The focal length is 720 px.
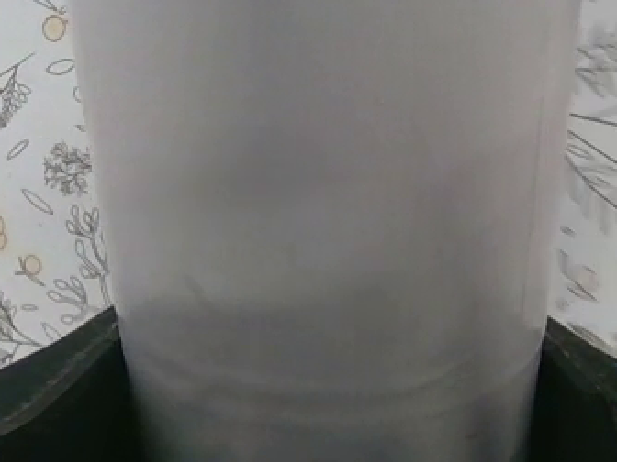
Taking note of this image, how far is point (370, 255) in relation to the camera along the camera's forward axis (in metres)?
0.08

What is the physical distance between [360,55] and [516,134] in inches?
0.83

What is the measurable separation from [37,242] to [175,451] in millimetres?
174

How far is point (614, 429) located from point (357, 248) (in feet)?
0.12

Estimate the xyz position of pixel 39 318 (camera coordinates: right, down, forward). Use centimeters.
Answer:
(-9.5, 3.1, 26.0)

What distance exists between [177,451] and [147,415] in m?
0.01

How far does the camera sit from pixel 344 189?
0.07 metres

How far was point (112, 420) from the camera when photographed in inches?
4.25

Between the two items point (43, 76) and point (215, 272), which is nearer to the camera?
point (215, 272)

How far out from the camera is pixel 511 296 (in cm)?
8.9

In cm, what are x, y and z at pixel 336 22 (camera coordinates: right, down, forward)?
(0.3, -1.9, 6.7)

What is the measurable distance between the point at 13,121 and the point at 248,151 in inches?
7.90

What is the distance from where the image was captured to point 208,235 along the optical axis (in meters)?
0.08

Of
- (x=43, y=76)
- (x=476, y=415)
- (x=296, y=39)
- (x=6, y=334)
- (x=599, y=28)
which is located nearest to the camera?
(x=296, y=39)

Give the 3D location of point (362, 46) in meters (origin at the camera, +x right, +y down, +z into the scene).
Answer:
(0.005, -0.017, 0.068)

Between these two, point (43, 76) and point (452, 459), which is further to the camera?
point (43, 76)

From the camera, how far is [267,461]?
0.294 ft

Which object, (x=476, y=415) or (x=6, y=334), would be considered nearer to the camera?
(x=476, y=415)

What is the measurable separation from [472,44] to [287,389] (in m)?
0.04

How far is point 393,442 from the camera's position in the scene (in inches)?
3.45

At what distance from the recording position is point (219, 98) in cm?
7.1

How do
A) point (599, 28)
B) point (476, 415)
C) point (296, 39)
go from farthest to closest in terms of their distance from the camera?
point (599, 28) → point (476, 415) → point (296, 39)

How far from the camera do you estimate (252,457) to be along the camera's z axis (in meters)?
0.09
